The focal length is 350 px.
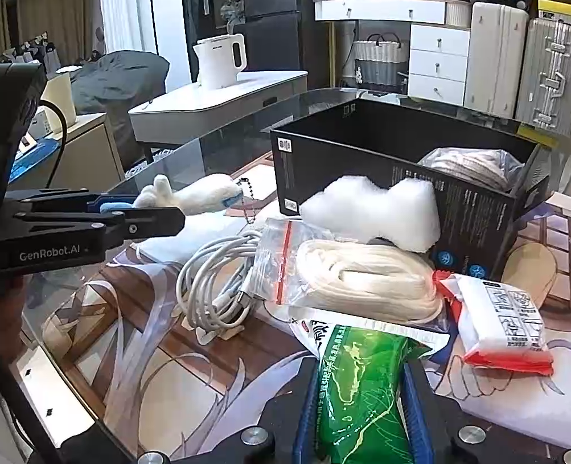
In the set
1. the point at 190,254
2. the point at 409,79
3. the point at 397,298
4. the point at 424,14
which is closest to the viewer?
the point at 397,298

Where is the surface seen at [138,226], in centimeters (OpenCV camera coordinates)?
(-9.0, -0.6, 19.8)

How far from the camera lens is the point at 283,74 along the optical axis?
4.653ft

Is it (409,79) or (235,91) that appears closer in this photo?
(235,91)

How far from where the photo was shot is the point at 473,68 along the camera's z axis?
156.1cm

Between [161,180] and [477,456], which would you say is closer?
[477,456]

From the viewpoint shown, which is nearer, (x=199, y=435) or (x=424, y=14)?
(x=199, y=435)

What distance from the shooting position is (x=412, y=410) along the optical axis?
82mm

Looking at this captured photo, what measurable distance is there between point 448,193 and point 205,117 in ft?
3.444

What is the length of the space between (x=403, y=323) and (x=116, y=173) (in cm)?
79.3

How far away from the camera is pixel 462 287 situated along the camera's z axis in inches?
6.37

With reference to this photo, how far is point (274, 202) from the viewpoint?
1.029 feet

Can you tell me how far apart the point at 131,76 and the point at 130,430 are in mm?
1963

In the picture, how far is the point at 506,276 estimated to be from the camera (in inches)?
8.03

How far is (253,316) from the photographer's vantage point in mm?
205

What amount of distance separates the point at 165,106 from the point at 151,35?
7.990 ft

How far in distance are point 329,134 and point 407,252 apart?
0.504 ft

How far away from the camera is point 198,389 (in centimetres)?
16.8

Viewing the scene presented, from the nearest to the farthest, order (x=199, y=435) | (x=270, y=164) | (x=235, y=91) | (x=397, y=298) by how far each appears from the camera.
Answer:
(x=199, y=435)
(x=397, y=298)
(x=270, y=164)
(x=235, y=91)

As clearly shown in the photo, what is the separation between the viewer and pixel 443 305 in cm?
17.5

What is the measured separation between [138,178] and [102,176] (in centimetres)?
39.0

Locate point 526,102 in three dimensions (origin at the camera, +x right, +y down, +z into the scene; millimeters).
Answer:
(1216, -754, 1452)

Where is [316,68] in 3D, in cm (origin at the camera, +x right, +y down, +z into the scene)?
(16.4, -115.3, 225.9)
